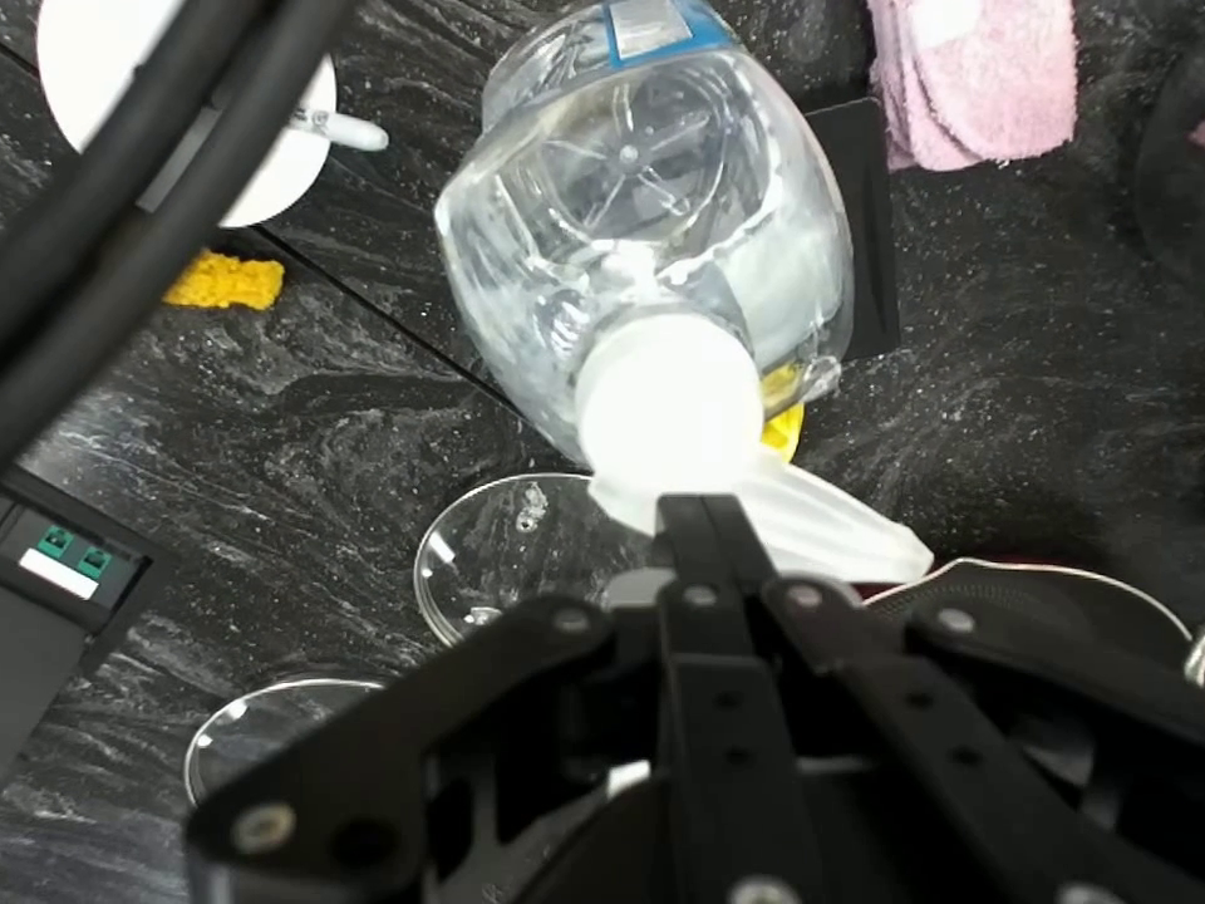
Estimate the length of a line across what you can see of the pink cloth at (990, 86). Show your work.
Real size ≈ 8.2 cm
Opposite edges: (874, 86), (1076, 86)
Apparent size = 1076 - 874 = 202 px
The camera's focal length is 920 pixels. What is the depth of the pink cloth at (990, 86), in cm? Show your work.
Depth = focal length × real size / apparent size = 920 × 8.2 / 202 = 37.3 cm
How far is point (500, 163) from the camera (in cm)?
24.8
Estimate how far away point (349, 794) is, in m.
0.09
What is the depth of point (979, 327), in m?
0.47
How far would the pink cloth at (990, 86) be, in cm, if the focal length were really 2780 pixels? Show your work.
Depth = focal length × real size / apparent size = 2780 × 8.2 / 202 = 112.9 cm
